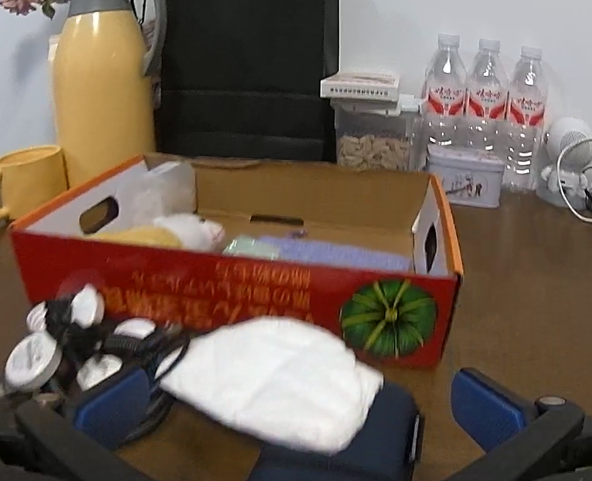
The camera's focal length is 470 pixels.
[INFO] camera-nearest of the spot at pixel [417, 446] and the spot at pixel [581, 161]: The spot at pixel [417, 446].
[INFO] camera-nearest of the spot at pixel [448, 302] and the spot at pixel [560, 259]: The spot at pixel [448, 302].
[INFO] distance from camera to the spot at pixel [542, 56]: 57.9 cm.
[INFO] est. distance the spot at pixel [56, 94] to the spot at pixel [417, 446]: 58.7 cm.
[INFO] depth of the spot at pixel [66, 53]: 51.9 cm.
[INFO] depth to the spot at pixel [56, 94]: 54.3 cm.
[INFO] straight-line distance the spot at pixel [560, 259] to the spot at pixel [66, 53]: 64.3 cm.
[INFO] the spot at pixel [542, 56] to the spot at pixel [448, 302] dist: 51.8 cm.
